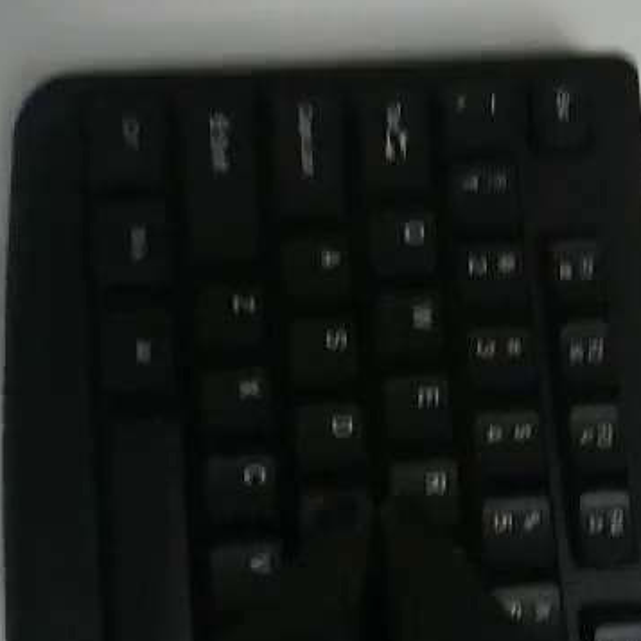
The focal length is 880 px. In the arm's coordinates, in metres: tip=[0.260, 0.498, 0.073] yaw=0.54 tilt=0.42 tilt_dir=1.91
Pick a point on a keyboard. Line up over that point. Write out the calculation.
Keyboard: pixel (297, 282)
Where the gripper would land: (332, 524)
Gap right in the picture ≈ -0.010 m
Gap up in the picture ≈ 0.053 m
Picture right, in the arm's axes = (cos(yaw), sin(yaw)) = (cos(0.54), sin(0.54)) = (0.858, 0.514)
Picture up, in the arm's axes = (-sin(yaw), cos(yaw)) = (-0.514, 0.858)
Move = gap right * picture right + gap up * picture up = -0.010 * (0.858, 0.514) + 0.053 * (-0.514, 0.858) = (-0.036, 0.040) m
Goal = tip + move = (0.260, 0.498) + (-0.036, 0.040) = (0.224, 0.538) m
Length of the move = sqrt((-0.036)^2 + 0.040^2) = 0.054 m
Lined up before the move (within 0.02 m)? 0.054 >= 0.02, so no
